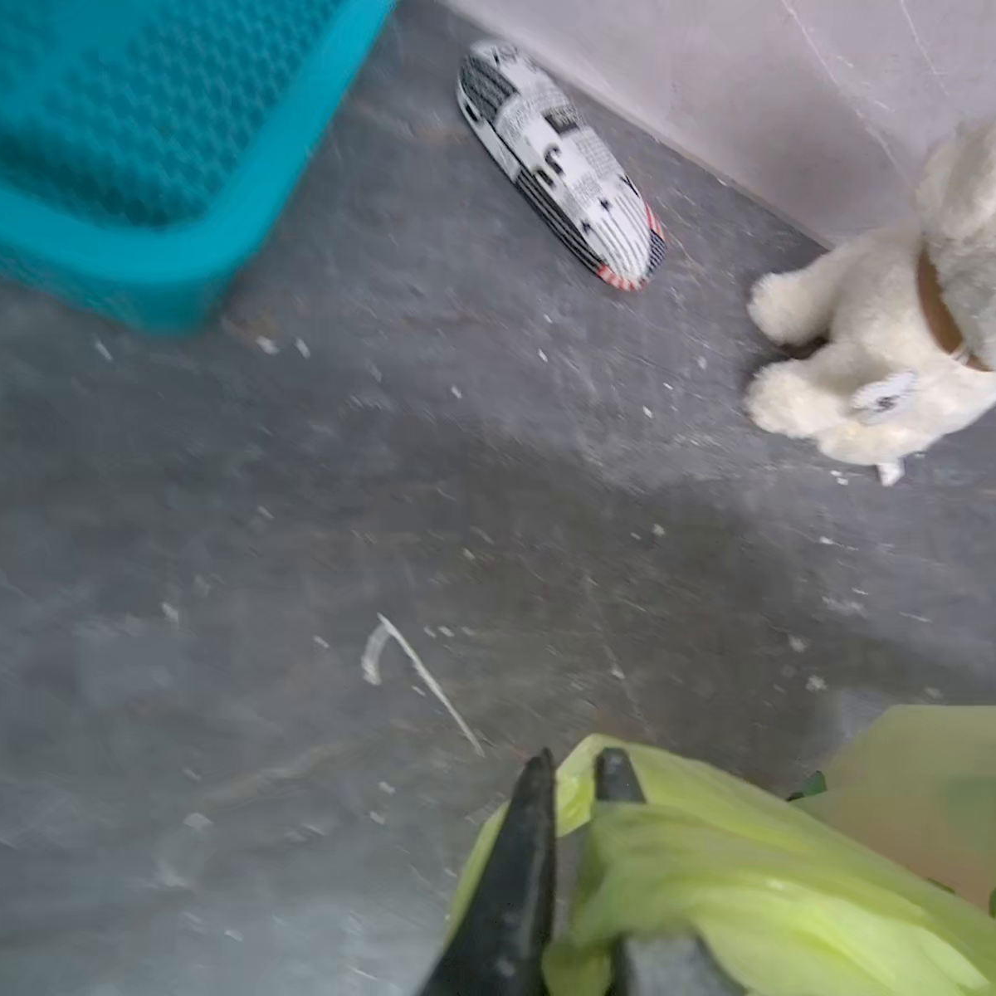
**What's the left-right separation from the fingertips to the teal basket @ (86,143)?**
Left by 20.9 cm

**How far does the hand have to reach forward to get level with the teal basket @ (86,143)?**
~21.1 cm

